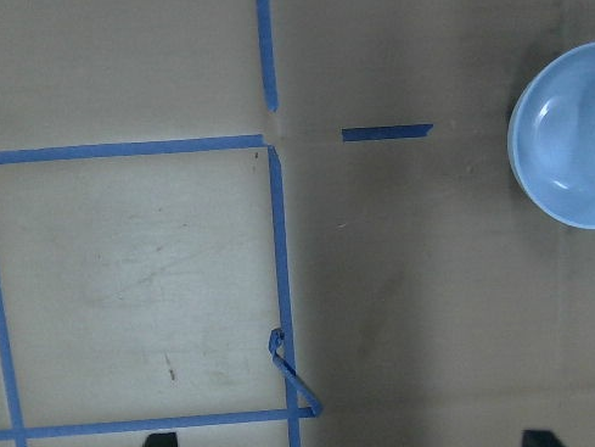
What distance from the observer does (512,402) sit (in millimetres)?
497

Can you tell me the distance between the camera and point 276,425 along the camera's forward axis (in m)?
0.50

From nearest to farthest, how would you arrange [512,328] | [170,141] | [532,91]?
[532,91] < [170,141] < [512,328]

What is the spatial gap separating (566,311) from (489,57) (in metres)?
0.23

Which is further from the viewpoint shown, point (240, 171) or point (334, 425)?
point (334, 425)

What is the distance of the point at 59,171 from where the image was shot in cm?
45.8

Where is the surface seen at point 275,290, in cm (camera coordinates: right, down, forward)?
(-1.8, 5.7, 47.6)

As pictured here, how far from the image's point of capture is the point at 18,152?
17.90 inches

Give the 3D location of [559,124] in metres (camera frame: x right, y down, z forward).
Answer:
(0.212, -0.080, 0.451)

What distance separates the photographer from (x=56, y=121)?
0.45 m

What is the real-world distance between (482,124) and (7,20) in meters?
0.38

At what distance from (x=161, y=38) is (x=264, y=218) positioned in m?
0.16

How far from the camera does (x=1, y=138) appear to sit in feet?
1.49

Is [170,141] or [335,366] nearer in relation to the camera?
[170,141]

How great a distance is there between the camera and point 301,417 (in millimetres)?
496

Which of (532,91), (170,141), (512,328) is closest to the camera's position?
(532,91)

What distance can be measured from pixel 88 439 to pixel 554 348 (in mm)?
418

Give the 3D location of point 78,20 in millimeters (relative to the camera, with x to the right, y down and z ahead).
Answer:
(-168, -156, 439)

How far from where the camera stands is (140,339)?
0.48 m

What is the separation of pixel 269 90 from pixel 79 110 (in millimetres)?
151

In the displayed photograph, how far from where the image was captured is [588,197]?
17.59 inches

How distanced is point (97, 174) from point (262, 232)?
0.458 feet
